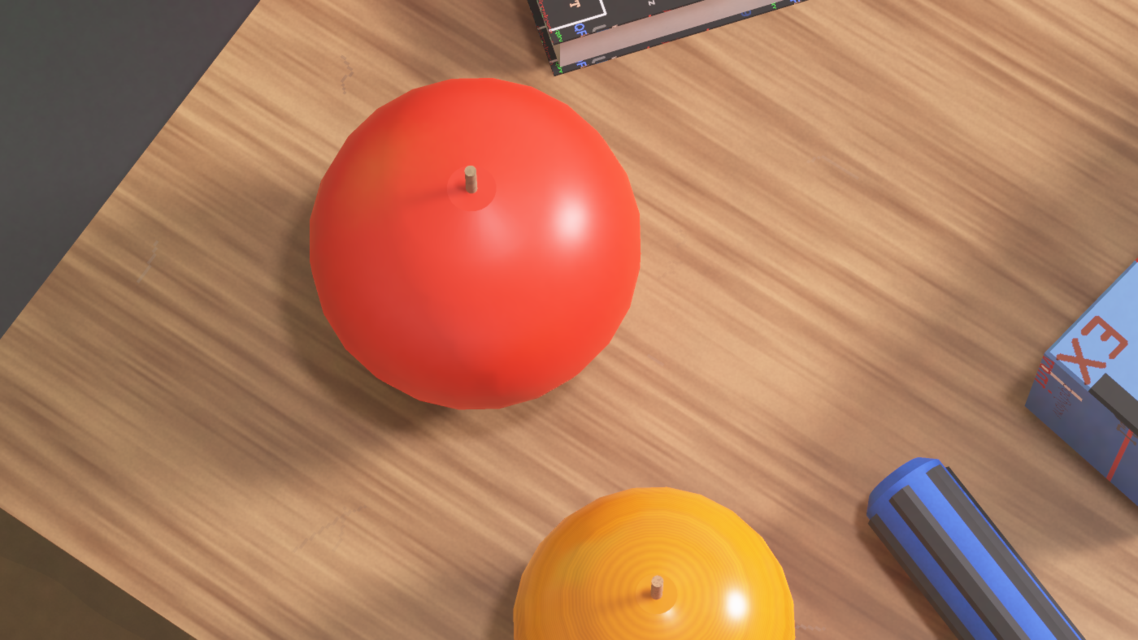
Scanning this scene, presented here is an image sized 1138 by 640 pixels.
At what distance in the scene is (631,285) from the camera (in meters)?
0.82

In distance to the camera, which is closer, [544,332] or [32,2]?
[544,332]

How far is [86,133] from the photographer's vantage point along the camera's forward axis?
2.891 ft

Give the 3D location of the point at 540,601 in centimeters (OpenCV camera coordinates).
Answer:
(-0.6, 6.0, 79.4)

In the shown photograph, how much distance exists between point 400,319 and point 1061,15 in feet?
0.63

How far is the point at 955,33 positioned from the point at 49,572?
0.78 meters

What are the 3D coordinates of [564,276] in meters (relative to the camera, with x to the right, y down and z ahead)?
(-0.001, -0.009, 0.805)

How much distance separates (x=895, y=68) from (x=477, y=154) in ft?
0.42

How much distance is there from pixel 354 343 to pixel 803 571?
0.381 ft

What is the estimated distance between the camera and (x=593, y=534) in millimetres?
794

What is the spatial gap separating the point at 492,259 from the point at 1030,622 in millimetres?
144

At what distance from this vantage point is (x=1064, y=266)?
2.851 feet

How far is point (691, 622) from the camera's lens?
78.3 cm

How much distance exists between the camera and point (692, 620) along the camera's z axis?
78.3cm

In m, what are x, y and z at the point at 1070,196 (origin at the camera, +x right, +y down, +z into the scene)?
(0.118, -0.029, 0.875)

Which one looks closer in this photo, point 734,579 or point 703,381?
point 734,579

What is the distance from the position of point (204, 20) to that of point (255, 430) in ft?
0.34

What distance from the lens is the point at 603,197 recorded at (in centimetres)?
81.3

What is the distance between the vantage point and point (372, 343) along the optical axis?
0.81 meters

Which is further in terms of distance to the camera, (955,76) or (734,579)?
(955,76)

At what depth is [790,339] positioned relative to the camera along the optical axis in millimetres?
863
